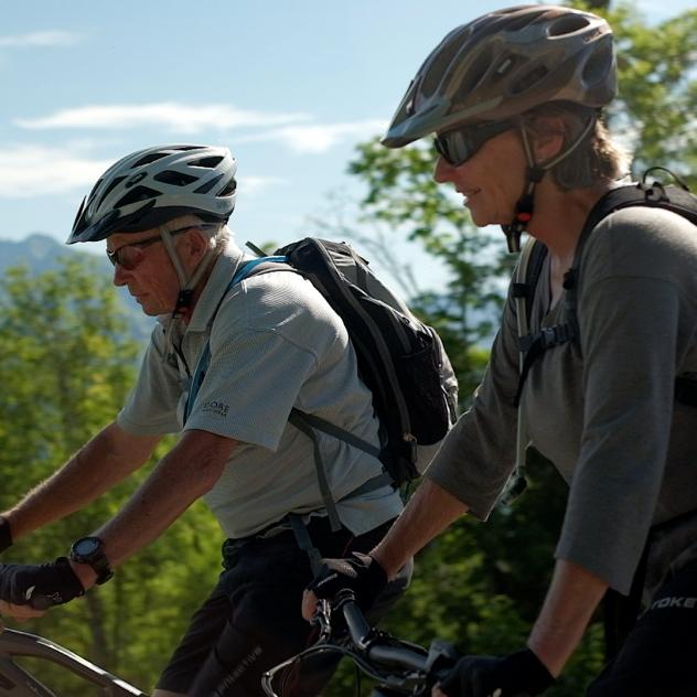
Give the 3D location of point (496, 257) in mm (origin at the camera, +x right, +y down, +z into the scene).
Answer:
(1273, -781, 12438)

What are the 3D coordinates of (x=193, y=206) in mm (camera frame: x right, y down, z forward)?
(-424, -388, 3969)

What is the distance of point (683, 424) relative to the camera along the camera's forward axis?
257 cm

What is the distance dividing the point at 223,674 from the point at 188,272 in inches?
42.2

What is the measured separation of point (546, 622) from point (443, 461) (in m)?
0.83

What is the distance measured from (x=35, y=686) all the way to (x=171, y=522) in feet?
2.20

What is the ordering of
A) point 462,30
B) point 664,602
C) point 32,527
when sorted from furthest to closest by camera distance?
point 32,527 → point 462,30 → point 664,602

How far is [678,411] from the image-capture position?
256cm

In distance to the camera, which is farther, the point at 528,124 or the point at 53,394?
the point at 53,394

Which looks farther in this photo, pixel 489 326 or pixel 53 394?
pixel 53 394

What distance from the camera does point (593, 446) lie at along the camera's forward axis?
241 centimetres

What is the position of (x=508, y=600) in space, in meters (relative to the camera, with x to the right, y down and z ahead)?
(1.25, 1.97, 11.32)

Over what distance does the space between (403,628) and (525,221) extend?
8.54 meters

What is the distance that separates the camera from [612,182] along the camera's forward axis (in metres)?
2.80

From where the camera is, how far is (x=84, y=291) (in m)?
15.9

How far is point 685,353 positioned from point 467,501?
793 mm

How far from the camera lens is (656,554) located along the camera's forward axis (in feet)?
8.61

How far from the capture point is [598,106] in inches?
113

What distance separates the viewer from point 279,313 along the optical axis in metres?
3.71

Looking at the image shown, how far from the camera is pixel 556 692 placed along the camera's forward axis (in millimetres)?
10711

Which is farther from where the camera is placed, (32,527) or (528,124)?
(32,527)

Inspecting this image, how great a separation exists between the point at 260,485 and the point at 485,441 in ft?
2.98

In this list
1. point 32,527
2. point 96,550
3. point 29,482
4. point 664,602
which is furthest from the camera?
point 29,482
